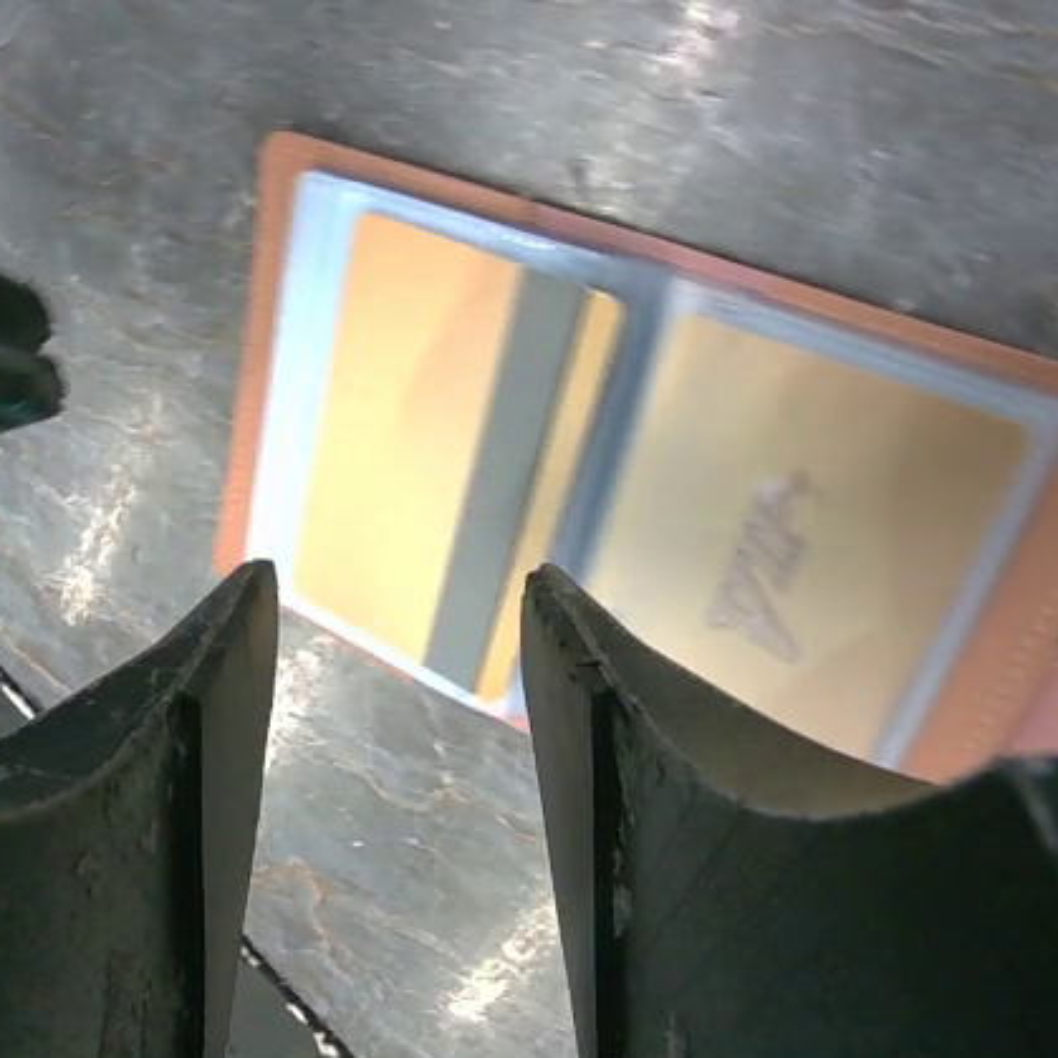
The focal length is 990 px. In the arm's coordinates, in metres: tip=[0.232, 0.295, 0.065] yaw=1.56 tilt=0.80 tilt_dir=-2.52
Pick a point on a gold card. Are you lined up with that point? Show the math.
Gold card: at (804, 503)
Where the gripper would land if lowered vertically: (522, 505)
Error right in the image ≈ 0.050 m
Error up in the image ≈ 0.009 m
Image right, in the arm's axes = (cos(yaw), sin(yaw)) = (cos(1.56), sin(1.56)) = (0.011, 1.000)
Image up, in the arm's axes = (-sin(yaw), cos(yaw)) = (-1.000, 0.011)
Move = error right × image right + error up × image up = 0.050 × (0.011, 1.000) + 0.009 × (-1.000, 0.011) = (-0.008, 0.050) m
Target = tip + move = (0.232, 0.295) + (-0.008, 0.050) = (0.224, 0.345) m
Distance to move = √((-0.008)² + 0.050²) = 0.051 m
Lined up (within 0.02 m)? 0.051 ≥ 0.02, so no
